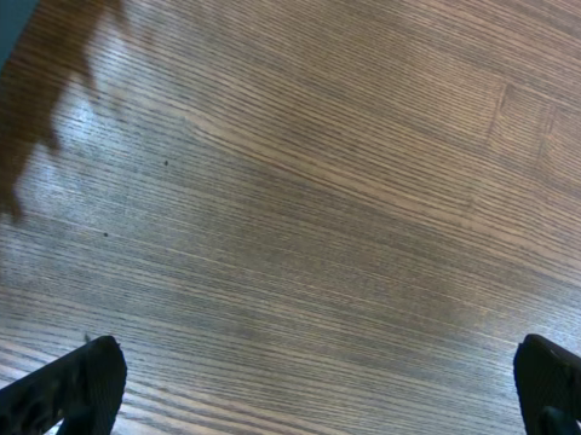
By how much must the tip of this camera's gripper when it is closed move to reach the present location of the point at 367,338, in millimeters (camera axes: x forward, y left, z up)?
(116, -35, -33)

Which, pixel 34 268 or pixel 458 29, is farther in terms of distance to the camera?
pixel 458 29

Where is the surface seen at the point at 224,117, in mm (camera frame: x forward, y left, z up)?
(208, 34, 52)

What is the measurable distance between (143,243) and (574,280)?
0.251m

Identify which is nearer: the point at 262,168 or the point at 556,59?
the point at 262,168

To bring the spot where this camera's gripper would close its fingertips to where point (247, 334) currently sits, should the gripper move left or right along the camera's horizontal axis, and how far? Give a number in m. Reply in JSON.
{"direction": "left", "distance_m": 0.028}

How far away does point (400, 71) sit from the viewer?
0.726ft

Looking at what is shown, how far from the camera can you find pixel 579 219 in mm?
231

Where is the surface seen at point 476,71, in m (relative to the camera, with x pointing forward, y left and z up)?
(0.227, -0.112, 0.088)

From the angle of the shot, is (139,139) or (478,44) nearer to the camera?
(139,139)

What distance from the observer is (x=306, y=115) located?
0.213m

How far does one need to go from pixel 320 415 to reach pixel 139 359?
0.096 m

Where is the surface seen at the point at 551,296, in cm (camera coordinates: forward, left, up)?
(22.6, -15.9, -4.8)

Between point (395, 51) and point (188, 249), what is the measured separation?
0.523 feet

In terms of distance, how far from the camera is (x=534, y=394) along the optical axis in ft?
0.272

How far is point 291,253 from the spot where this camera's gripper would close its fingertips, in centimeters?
11.5

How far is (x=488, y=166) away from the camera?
0.225 meters

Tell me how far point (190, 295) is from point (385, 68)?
0.537 ft

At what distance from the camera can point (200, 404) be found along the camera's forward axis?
0.200m

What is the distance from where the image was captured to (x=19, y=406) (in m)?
0.067

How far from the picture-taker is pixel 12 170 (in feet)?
0.640

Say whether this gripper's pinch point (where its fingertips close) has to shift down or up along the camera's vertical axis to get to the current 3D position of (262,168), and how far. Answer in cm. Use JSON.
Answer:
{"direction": "up", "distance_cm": 6.0}

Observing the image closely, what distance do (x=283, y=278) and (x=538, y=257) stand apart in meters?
0.155

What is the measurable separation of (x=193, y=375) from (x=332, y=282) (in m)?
0.084

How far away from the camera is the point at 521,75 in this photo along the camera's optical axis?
0.757 ft
